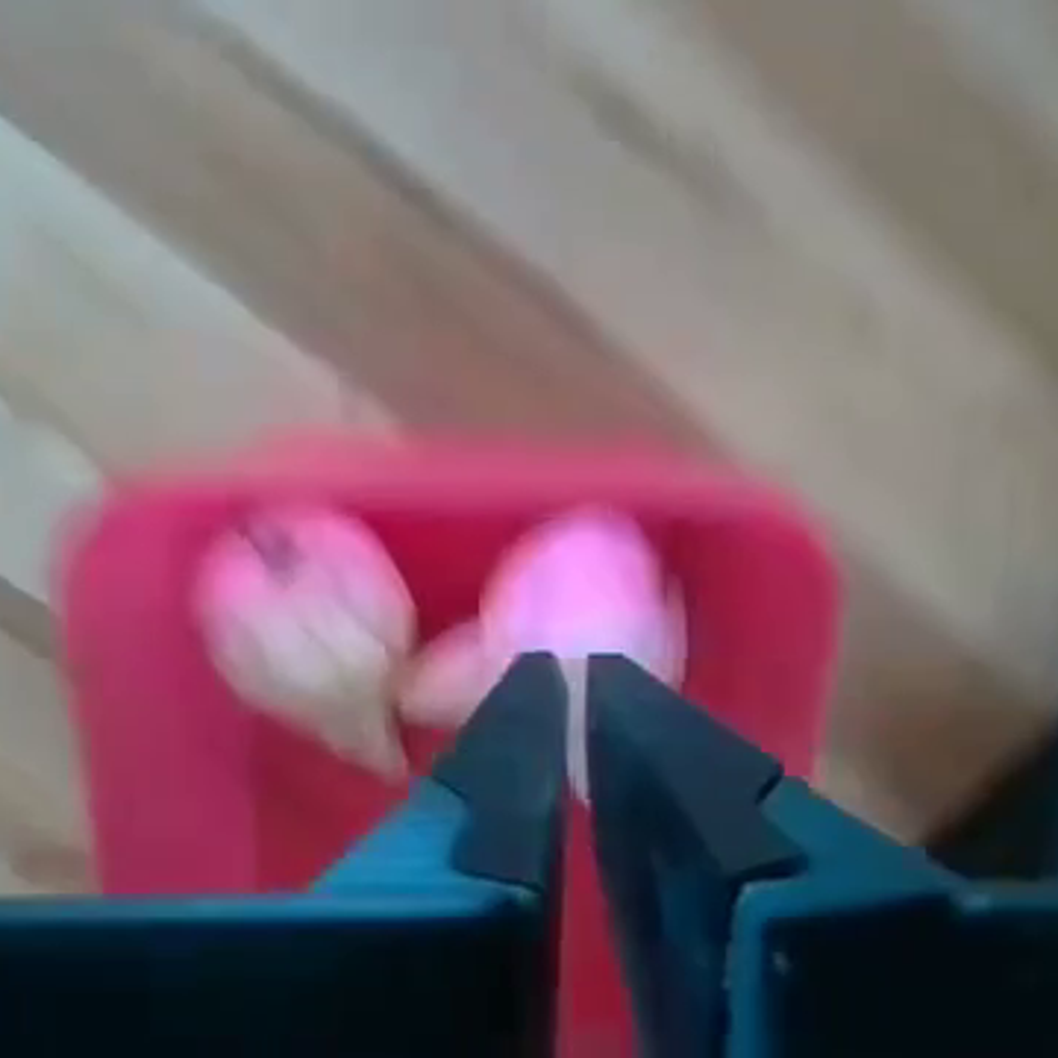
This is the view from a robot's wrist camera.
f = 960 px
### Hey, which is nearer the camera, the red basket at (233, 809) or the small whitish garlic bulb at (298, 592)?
That would be the small whitish garlic bulb.

